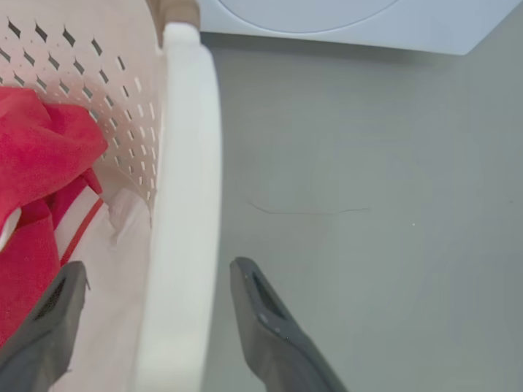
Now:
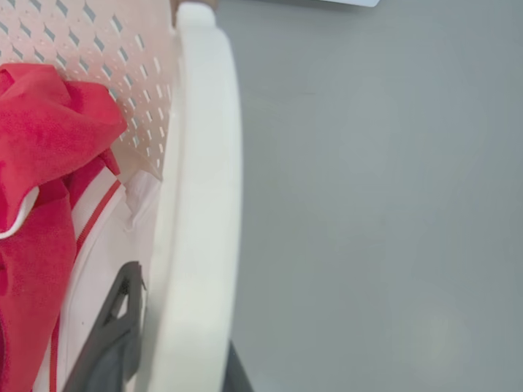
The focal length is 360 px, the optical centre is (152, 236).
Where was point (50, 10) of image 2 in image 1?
[30, 36]
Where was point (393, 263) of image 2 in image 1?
[368, 269]
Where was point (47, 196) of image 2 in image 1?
[30, 216]
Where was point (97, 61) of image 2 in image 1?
[77, 84]
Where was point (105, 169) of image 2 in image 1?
[87, 188]
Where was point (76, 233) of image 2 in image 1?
[60, 253]
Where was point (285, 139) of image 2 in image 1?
[260, 155]
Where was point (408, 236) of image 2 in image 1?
[381, 242]
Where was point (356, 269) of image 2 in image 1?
[334, 277]
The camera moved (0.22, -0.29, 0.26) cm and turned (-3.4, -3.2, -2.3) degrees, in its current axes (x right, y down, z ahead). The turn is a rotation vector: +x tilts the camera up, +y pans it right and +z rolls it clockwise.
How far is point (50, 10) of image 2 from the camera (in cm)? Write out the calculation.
In image 1: (30, 36)
Lens distortion: small
Without the rotation = (30, 36) rotated by (3.4, 3.2, 2.3) degrees = (57, 6)
Shift in x = 57 - 50 = 7 px, too small to triangulate
Depth by eye ~ 16.2 cm
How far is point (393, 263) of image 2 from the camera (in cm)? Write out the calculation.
In image 1: (368, 269)
Lens distortion: small
Without the rotation = (368, 269) rotated by (3.4, 3.2, 2.3) degrees = (394, 258)
Shift in y = 258 - 263 = -5 px, too small to triangulate
Depth by eye ~ 20.6 cm
